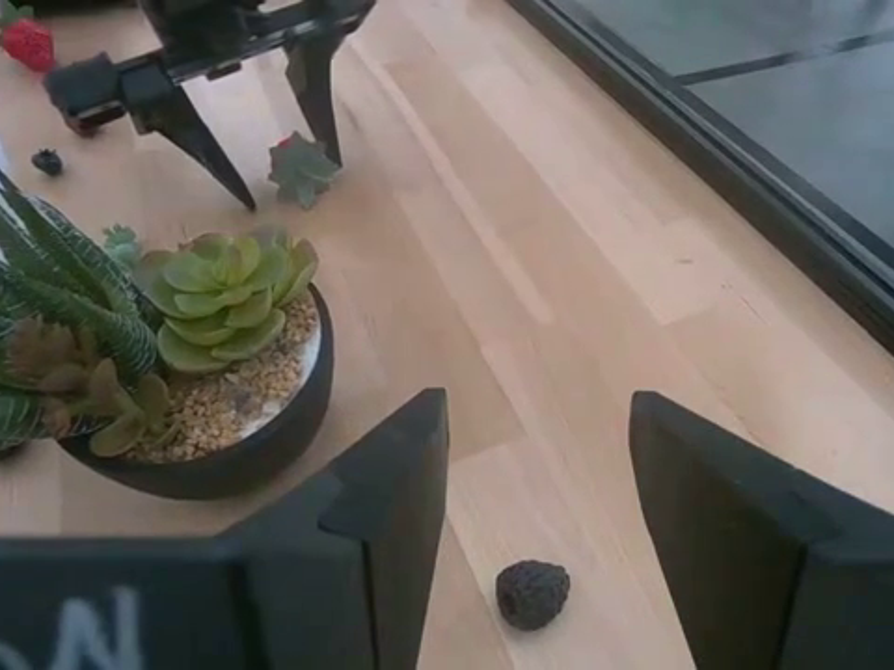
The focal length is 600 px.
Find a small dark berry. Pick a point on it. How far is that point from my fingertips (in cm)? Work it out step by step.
Where the fingertips would meet: pixel (537, 438), depth: about 10.9 cm
Small dark berry: pixel (533, 594), depth: about 21.2 cm
Ahead = object depth - fingertip depth = 21.2 - 10.9 = 10.3 cm
Right of the fingertips: about 0.9 cm
Down from the fingertips: about 7.3 cm
Straight-line distance = sqrt(ahead^2 + right^2 + down^2) = sqrt(10.3^2 + 0.9^2 + 7.3^2) = 12.7 cm
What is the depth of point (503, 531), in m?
0.240
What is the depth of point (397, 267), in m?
0.332
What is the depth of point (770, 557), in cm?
6.5
